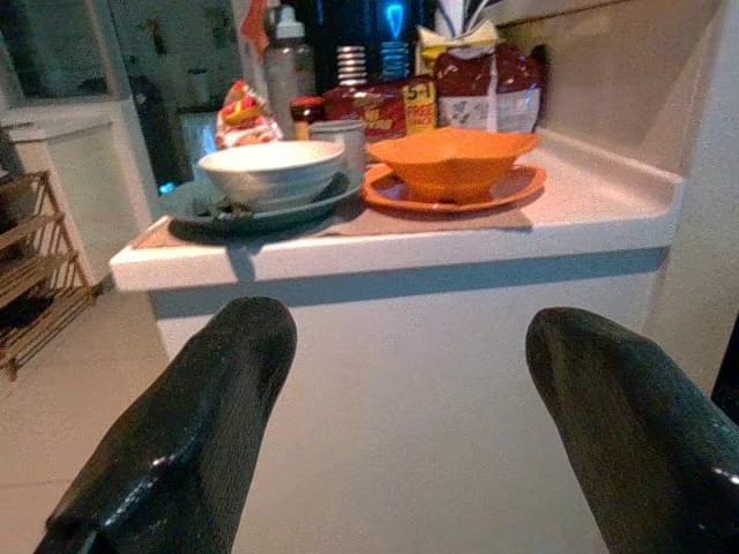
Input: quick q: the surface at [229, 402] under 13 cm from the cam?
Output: Yes.
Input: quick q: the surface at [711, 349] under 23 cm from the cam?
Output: No.
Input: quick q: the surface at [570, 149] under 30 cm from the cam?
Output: No.
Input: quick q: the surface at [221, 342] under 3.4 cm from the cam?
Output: No.
